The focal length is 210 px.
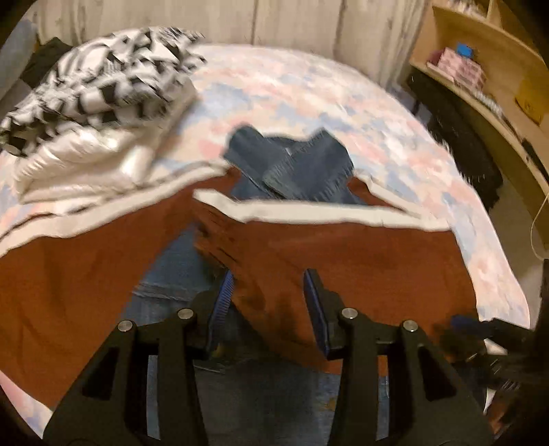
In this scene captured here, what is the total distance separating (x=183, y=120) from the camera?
31.4 centimetres

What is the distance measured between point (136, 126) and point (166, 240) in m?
0.136

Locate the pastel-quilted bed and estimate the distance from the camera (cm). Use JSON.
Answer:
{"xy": [309, 89], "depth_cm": 51.4}

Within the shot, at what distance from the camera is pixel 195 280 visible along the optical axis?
166 millimetres

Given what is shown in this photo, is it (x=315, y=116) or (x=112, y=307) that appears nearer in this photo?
(x=112, y=307)

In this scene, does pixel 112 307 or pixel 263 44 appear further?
pixel 263 44

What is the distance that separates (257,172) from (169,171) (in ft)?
0.367

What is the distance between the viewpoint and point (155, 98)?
0.571 ft

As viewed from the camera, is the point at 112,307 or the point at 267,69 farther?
the point at 267,69

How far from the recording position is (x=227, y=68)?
0.525 meters

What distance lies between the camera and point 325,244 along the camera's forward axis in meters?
0.207

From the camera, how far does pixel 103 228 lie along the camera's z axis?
16.8 cm

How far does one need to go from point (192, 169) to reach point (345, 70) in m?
1.015

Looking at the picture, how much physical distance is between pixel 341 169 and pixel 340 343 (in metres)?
0.250

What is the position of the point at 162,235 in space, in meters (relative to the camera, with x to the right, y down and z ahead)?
(-0.101, 0.016, 0.181)

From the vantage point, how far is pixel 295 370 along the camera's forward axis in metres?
0.140

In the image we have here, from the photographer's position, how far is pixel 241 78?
480mm

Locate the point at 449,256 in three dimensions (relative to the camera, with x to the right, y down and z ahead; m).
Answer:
(0.274, 0.058, 0.236)
